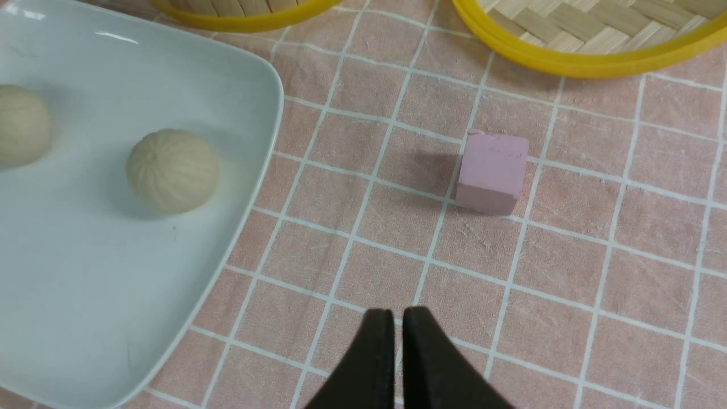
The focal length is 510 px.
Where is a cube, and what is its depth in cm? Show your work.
Pixel: (491, 182)
Edges: (485, 212), (499, 135)
Span in the image = sqrt((499 - 485)**2 + (212 - 135)**2) = 78 px
Actual span ~ 4.6 cm
Depth = focal length * actual span / span in the image = 510 * 4.6 / 78 = 30.1 cm
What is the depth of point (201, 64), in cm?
35.3
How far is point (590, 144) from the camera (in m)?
0.317
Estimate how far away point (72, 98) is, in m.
0.361
